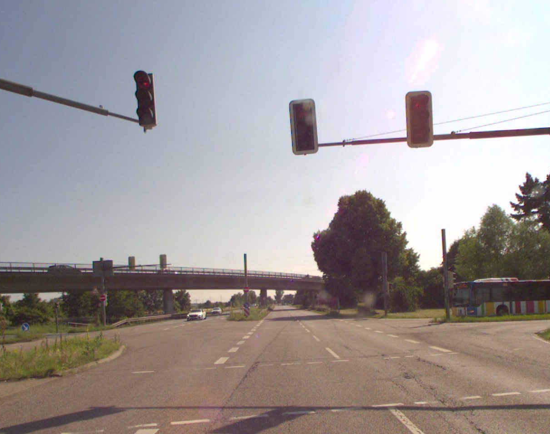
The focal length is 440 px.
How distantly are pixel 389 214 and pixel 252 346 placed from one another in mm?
40242

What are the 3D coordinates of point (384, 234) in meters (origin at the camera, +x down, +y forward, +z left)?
(2.07, 50.37, -12.47)

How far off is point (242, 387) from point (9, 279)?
53.1 m

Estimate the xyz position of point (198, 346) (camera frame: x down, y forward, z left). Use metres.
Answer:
(4.82, 16.12, 2.92)

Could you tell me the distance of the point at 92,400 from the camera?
6.83 m

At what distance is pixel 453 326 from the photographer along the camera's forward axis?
24.2 m

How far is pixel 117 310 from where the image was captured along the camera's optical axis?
252 ft

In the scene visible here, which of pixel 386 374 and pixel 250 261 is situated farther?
pixel 250 261

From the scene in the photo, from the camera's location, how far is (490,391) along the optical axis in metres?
6.83

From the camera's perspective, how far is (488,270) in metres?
46.9

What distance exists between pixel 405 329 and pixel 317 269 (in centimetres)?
3331

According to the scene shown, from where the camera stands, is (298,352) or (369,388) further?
(298,352)

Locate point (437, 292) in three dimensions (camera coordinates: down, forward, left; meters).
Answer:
(12.79, 74.97, -28.29)

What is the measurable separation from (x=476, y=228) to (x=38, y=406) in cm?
4969

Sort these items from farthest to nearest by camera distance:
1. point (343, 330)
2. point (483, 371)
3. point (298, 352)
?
1. point (343, 330)
2. point (298, 352)
3. point (483, 371)

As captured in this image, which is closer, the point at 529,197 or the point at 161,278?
the point at 529,197

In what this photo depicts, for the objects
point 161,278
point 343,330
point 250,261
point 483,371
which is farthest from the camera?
point 161,278

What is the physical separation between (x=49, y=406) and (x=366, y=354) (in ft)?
28.5

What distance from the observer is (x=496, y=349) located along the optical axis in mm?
12576

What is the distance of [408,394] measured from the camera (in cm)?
681

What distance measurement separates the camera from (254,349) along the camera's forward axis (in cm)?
1454

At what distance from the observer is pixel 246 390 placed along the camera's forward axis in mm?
7322

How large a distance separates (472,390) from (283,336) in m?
14.0
